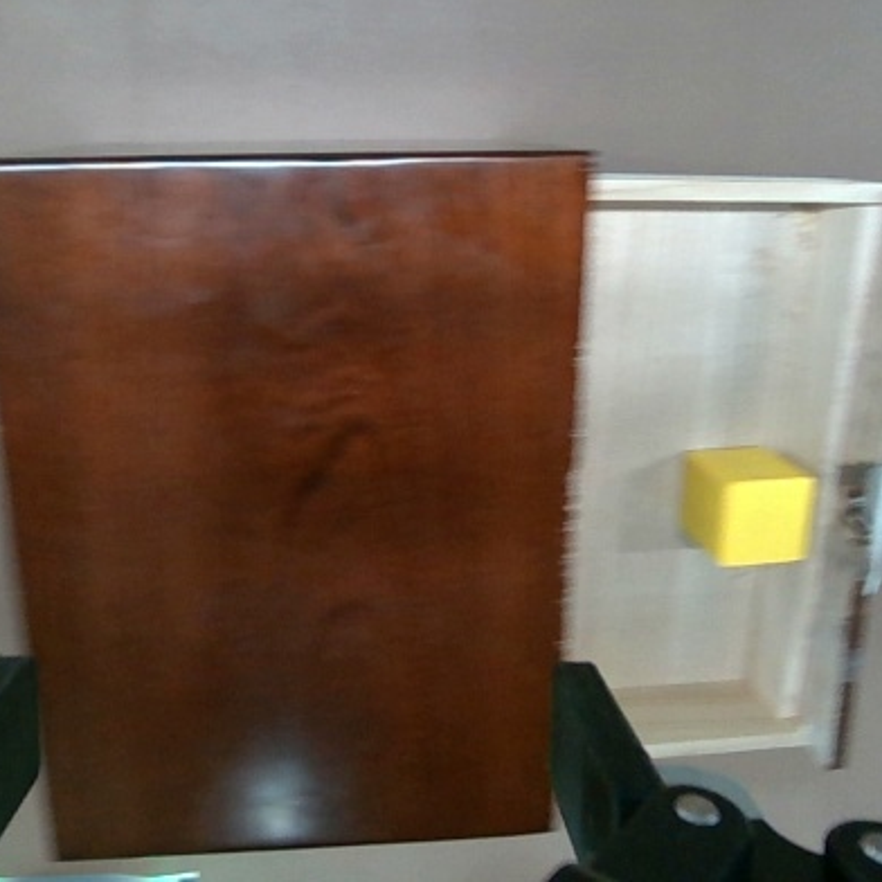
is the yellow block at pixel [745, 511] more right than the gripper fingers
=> Yes
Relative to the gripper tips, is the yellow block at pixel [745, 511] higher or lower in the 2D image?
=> Higher
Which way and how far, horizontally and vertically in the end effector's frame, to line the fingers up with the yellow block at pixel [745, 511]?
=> 22.0 centimetres right; 4.9 centimetres down
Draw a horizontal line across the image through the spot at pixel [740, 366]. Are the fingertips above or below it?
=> Below
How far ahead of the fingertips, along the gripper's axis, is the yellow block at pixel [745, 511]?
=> About 29.5 centimetres
